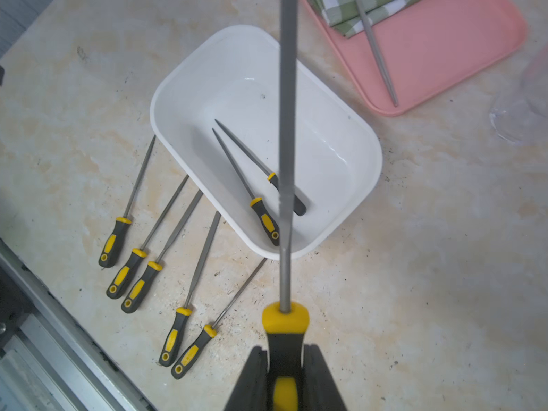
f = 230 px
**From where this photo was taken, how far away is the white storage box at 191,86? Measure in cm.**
It's roughly 29.7 centimeters from the lens.

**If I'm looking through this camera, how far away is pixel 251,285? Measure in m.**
That's 0.277 meters.

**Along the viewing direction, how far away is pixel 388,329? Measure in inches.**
9.6 inches from the camera.

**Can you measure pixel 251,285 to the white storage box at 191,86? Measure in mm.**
Close to 237 millimeters.

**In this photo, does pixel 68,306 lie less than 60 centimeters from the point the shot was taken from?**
yes

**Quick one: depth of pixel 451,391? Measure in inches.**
I'd say 8.8 inches.

